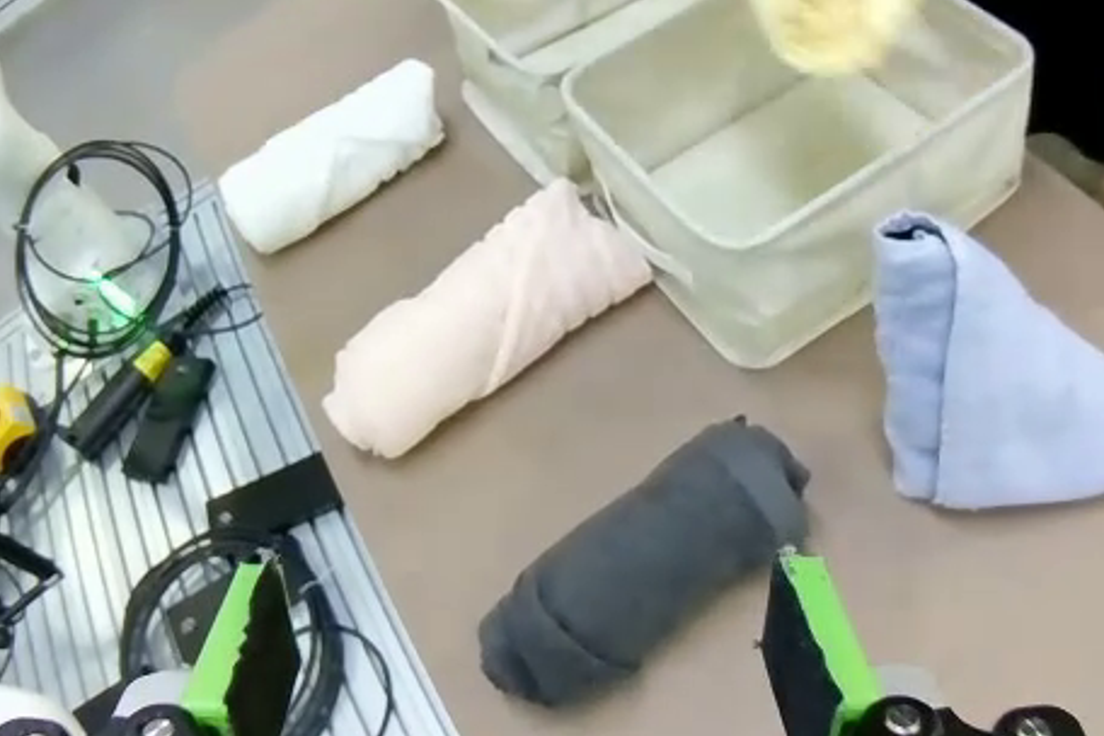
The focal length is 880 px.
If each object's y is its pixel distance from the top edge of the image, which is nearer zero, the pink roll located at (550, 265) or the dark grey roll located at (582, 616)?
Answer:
the pink roll
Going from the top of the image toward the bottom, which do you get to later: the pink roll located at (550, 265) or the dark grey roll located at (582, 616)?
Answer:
the dark grey roll
